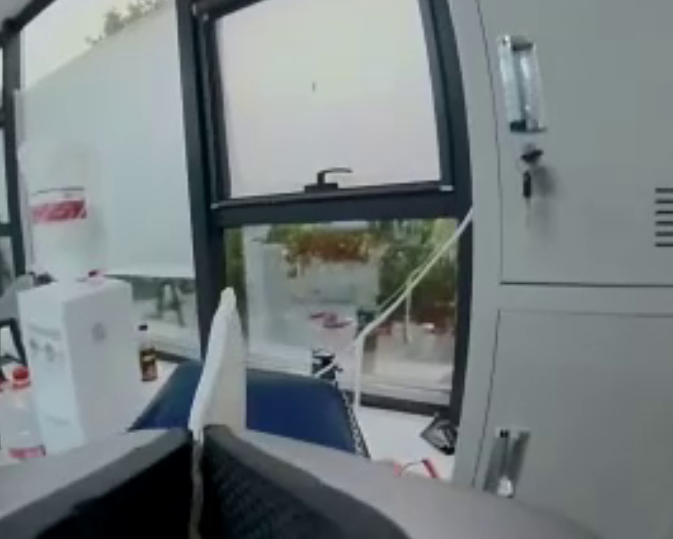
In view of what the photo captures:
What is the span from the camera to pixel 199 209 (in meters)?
1.431

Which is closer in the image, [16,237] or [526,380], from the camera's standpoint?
[526,380]

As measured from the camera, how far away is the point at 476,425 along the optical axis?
51.4 cm

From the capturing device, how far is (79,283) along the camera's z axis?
1.041 m

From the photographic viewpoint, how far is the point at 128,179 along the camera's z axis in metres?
1.638

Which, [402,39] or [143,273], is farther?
[143,273]

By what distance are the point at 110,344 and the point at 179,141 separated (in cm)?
91.9

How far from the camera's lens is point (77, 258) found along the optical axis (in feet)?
3.348

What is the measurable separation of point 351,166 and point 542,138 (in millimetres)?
901

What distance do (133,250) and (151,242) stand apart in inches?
5.61

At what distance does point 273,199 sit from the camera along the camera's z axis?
137.0cm

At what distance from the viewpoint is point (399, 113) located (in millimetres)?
1209

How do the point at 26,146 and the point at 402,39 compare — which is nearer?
the point at 26,146

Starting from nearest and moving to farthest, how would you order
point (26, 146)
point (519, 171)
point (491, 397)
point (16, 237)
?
1. point (519, 171)
2. point (491, 397)
3. point (26, 146)
4. point (16, 237)

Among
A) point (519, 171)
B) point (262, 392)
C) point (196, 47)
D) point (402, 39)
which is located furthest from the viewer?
point (196, 47)

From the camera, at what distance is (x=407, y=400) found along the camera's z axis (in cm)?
136.8

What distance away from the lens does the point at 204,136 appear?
138.2 centimetres

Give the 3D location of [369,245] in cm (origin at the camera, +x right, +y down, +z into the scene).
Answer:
(11.5, -8.3, 137.9)

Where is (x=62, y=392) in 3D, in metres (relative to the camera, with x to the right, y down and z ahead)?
(-0.835, 0.422, 0.983)

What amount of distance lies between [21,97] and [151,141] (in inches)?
55.69

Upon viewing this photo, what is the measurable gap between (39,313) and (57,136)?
1.439 meters

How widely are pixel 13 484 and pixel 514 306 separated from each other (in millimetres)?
504

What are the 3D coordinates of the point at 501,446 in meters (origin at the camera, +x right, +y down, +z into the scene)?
(0.226, 0.228, 0.506)
